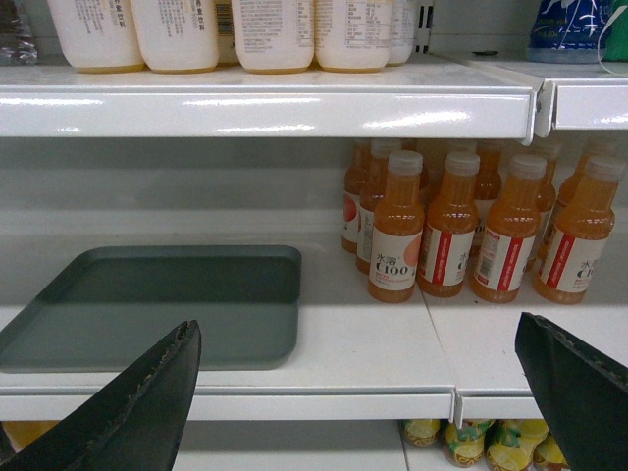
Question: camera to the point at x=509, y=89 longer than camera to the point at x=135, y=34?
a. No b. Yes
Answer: a

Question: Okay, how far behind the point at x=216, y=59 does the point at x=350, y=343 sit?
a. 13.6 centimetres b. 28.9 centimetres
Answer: a

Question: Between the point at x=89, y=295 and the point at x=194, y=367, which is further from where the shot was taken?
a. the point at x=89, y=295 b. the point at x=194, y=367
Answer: a

